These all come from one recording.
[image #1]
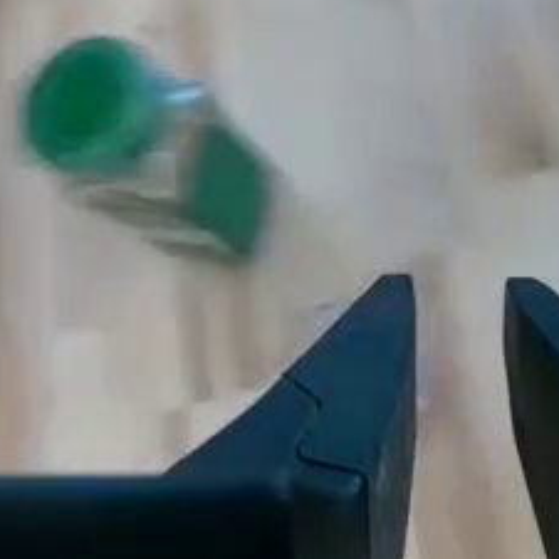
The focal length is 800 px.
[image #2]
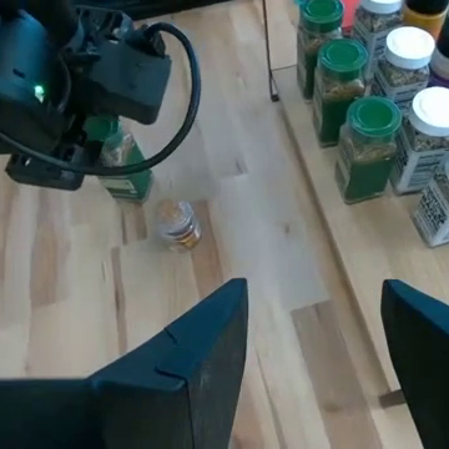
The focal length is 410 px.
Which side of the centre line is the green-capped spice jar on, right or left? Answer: right
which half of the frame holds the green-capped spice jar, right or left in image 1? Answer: left
